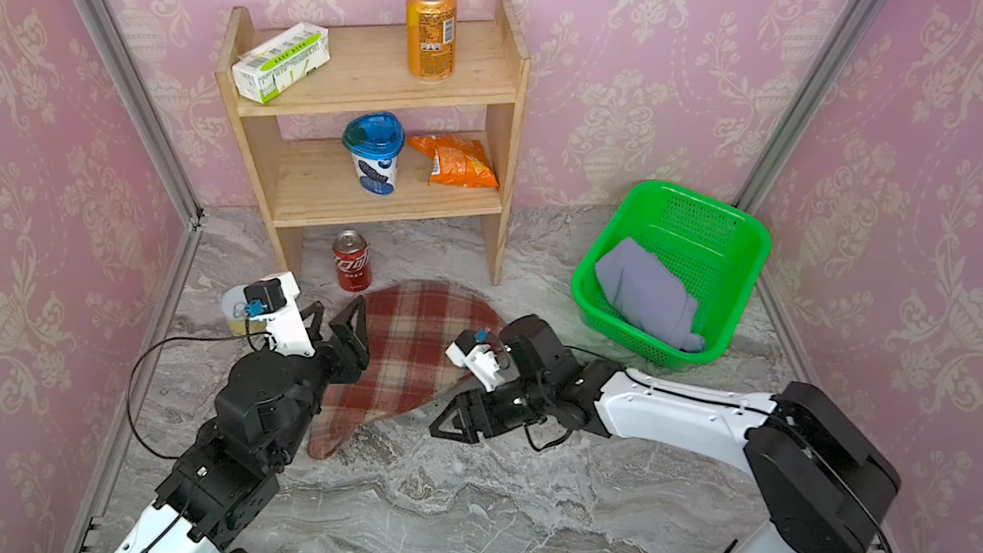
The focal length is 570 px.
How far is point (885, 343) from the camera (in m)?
0.881
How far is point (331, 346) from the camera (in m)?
0.598
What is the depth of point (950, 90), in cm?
77.0
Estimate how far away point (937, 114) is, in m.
0.792
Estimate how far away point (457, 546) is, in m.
0.815
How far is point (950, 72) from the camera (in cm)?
76.9
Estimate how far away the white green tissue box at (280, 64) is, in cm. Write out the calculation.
Real size ≈ 15.3 cm
Edges: (233, 91), (328, 36)
Apparent size = √((328 - 233)² + (91 - 36)²) = 110 px
Depth = focal length · real size / apparent size = 570 · 15.3 / 110 = 79.3 cm
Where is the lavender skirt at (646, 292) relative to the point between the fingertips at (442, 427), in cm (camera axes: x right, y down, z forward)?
35.6, -18.5, 17.1
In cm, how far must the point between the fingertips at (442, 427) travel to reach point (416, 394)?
10.7
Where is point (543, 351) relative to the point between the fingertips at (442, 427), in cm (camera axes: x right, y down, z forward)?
12.1, -12.9, -13.2
